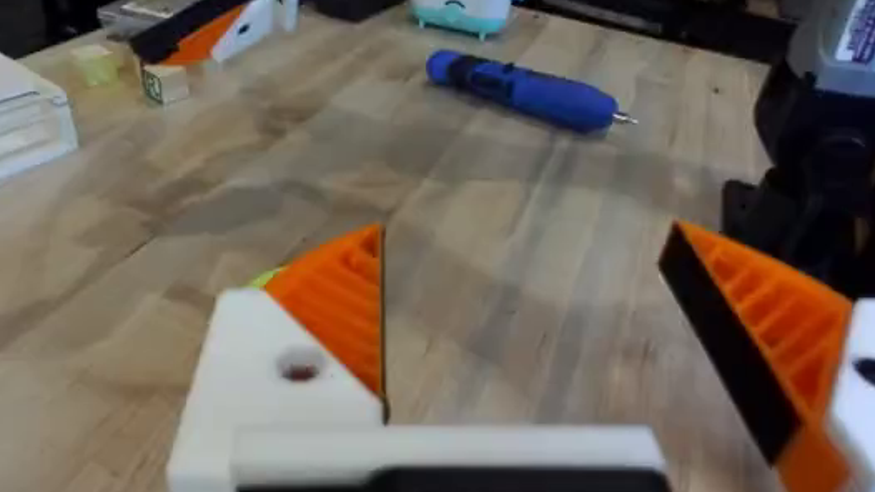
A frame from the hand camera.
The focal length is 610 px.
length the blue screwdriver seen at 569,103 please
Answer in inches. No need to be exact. about 9 inches
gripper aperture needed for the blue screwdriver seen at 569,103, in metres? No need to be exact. about 0.04 metres
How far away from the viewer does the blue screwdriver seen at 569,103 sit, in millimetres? about 602 millimetres
